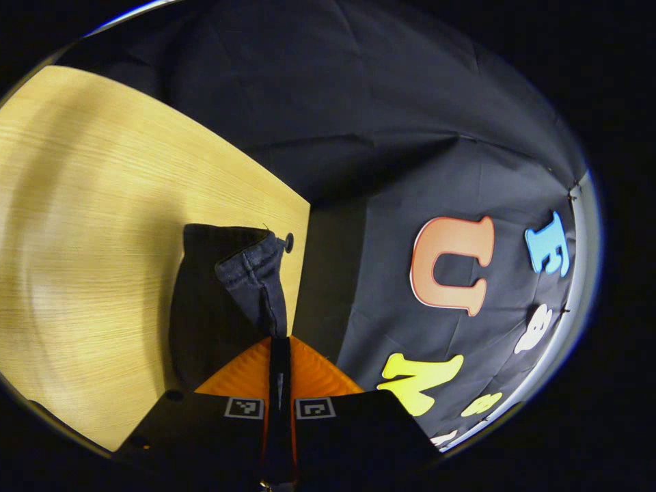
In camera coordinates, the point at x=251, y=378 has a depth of 82 mm.
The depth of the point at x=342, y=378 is 89 mm.
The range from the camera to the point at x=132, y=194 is 139 mm.
